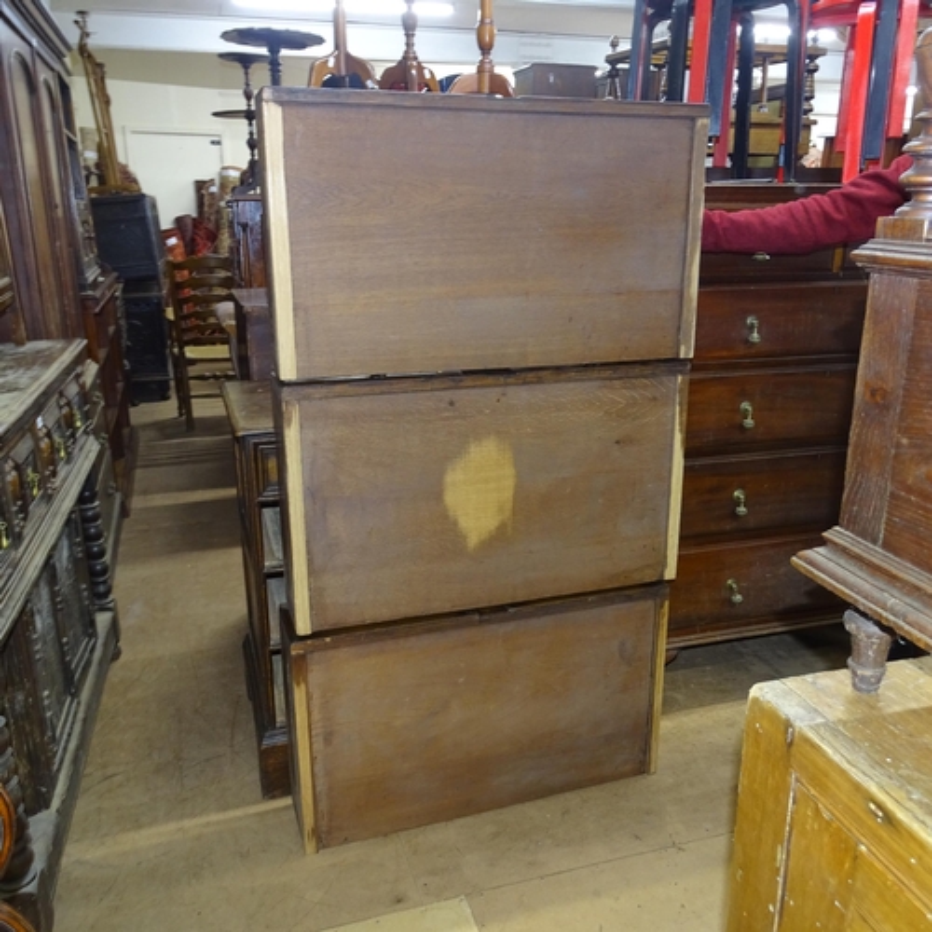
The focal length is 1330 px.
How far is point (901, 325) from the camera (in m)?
1.960
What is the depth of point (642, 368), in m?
2.824
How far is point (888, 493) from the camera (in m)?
2.001
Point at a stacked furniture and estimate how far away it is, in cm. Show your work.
Location: (472, 440)
Edges: (455, 815), (494, 99)
Size in pixels = sqrt((494 - 455)^2 + (815 - 99)^2) = 717 px
True size: about 148.0 cm
Depth = focal length * true size / size in pixels = 1330 * 148.0 / 717 = 274.5 cm
